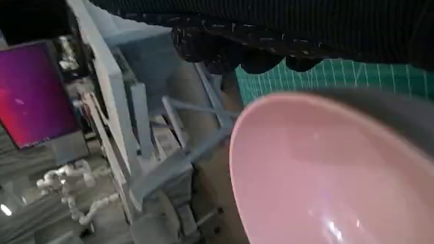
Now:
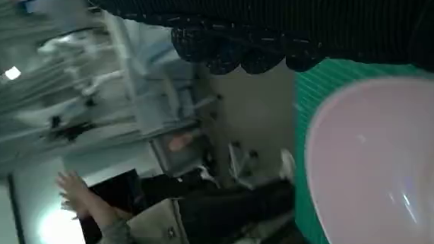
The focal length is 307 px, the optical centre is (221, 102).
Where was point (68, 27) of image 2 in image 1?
[66, 157]
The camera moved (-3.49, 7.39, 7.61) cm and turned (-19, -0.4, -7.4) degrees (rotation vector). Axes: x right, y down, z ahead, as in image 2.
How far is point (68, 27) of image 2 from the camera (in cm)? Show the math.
In image 1: (66, 157)
Lens distortion: small
Without the rotation = (66, 157) rotated by (19, 0.4, 7.4) degrees = (68, 34)
Parallax in y = 34 - 27 = 7 px, too small to triangulate
Estimated depth ≈ 344.2 cm
